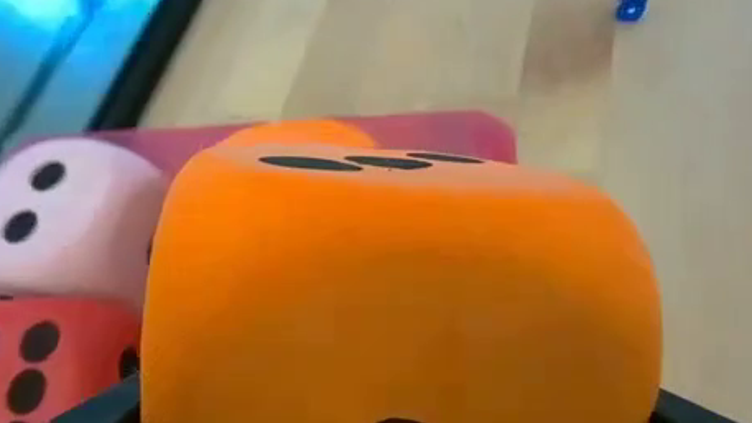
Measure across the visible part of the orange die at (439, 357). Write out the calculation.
Real size ~ 7.2 cm
Endpoints: (142, 357), (660, 357)
Apparent size = 660 - 142 = 518 px
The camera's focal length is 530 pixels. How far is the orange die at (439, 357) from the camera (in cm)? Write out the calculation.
Distance from the camera = focal length * real size / apparent size = 530 * 7.2 / 518 = 7.4 cm
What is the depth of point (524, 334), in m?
0.070
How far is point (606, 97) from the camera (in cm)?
29.2
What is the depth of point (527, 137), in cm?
29.5
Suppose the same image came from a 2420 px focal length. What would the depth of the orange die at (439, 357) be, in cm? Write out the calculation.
Distance from the camera = focal length * real size / apparent size = 2420 * 7.2 / 518 = 33.6 cm
